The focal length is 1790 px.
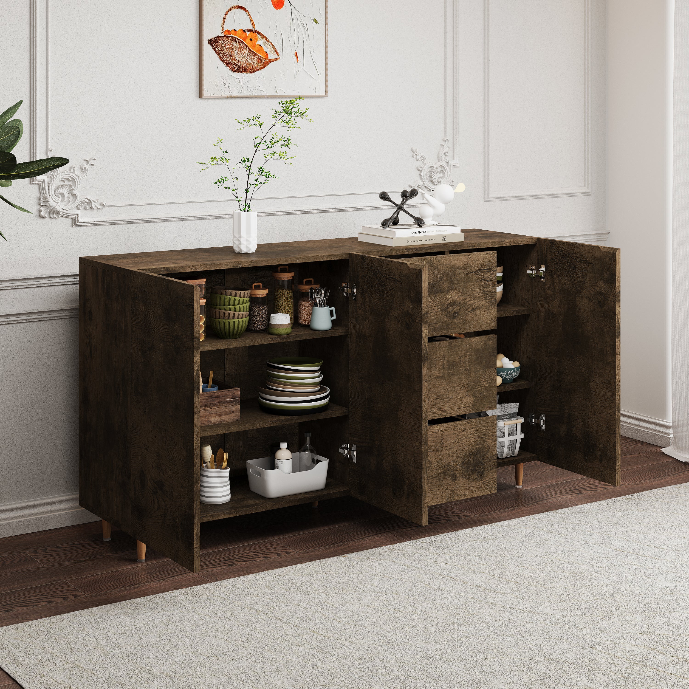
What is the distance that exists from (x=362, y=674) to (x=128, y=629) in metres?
0.75

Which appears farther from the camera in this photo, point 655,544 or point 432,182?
point 432,182

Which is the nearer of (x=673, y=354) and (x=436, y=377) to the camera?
(x=436, y=377)

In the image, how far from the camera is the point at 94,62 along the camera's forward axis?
18.8ft

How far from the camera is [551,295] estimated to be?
250 inches

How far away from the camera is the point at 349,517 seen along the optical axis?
624 centimetres

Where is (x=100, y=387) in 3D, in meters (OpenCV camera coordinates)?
(-0.76, 0.13, 5.55)

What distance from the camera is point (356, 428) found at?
235 inches

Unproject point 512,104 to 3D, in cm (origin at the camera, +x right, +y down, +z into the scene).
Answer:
(69, -99, 734)

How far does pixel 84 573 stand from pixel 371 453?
3.48ft

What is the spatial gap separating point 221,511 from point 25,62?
1.52m

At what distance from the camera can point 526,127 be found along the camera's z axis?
745 centimetres

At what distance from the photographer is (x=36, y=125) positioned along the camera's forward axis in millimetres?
5601

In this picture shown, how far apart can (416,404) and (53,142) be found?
1.43 meters

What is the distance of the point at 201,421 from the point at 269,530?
62 cm

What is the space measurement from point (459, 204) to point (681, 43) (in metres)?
1.09

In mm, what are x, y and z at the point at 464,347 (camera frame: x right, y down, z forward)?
(383, 10, 5706)

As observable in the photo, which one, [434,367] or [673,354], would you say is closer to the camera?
[434,367]

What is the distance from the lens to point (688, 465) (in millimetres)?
7273

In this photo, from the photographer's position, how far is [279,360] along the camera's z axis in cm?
600

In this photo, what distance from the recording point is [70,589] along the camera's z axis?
5.16 metres
